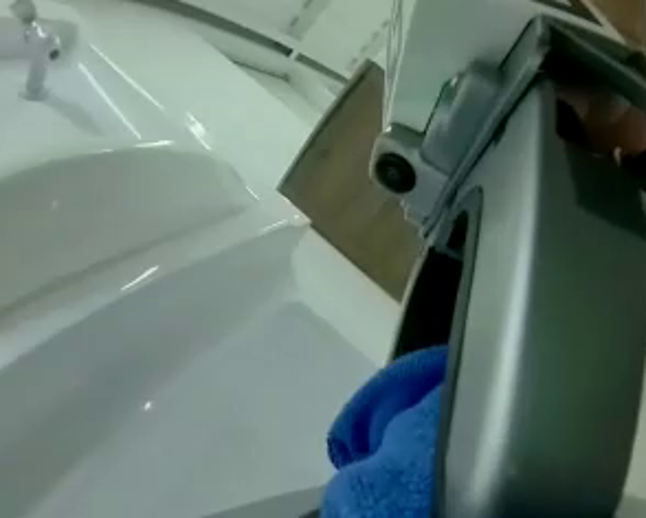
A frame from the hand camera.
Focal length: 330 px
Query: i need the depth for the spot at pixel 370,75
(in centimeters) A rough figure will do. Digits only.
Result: 80
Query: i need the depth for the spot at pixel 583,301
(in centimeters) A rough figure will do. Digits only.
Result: 5
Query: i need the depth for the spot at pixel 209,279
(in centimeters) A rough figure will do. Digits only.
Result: 19
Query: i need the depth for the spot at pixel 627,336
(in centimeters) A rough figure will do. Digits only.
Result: 4
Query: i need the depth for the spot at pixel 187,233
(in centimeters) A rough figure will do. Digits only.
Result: 18
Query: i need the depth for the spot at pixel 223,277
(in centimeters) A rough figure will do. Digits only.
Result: 20
